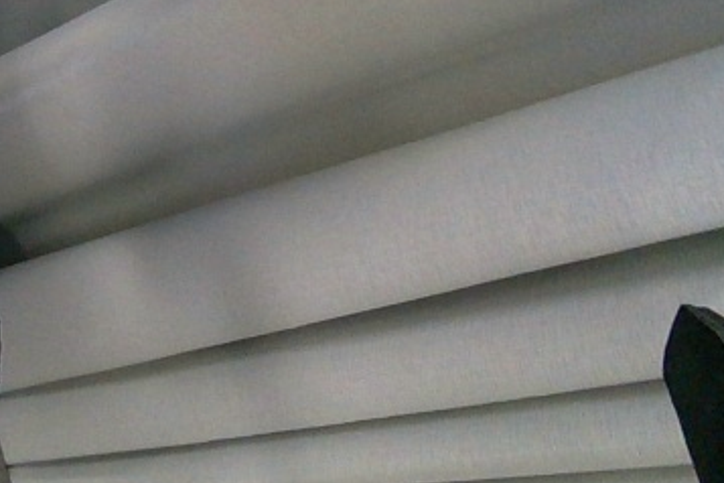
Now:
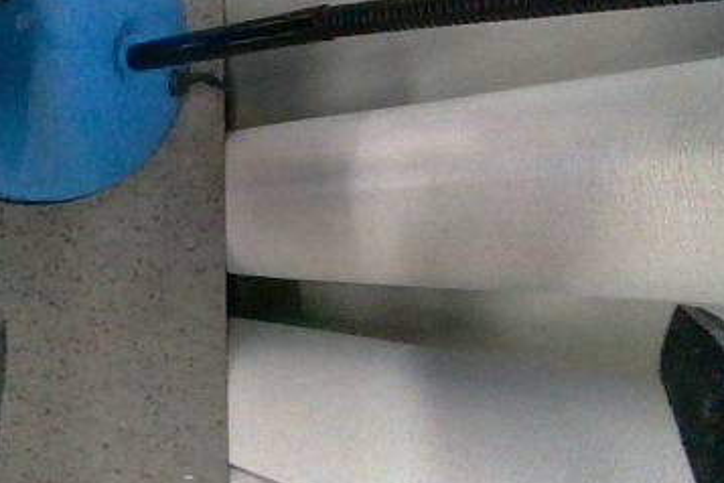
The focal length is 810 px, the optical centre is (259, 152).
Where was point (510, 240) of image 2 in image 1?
[152, 93]
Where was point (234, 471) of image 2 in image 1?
out of view
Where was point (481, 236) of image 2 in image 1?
[131, 99]
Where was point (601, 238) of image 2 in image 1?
[211, 64]
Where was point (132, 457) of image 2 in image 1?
out of view
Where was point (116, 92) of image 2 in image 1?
out of view
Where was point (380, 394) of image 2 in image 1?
[94, 267]
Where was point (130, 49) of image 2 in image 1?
out of view
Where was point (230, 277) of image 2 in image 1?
out of view
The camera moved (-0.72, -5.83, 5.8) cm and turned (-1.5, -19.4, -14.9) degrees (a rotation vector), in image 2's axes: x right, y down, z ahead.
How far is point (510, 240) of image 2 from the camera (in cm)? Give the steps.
In image 1: (152, 93)
Lens distortion: small
With the camera's turn undone = (152, 93) rotated by (1.5, 19.4, 14.9) degrees = (448, 81)
Disparity in y = 81 - 240 = -159 px
Pixels from centre = 81 - 152 = -71 px
Depth = (focal length × move down - pixels from centre × move ahead) / disparity = (810 × (-5.83) - (-71) × 5.8) / (-159) = (-4722.3 - (-411.8)) / (-159) = -4310.5 / (-159) = 27.1 cm
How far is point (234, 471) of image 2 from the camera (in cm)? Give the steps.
In image 1: out of view, so can't triangulate
Depth by eye ≈ 38.8 cm
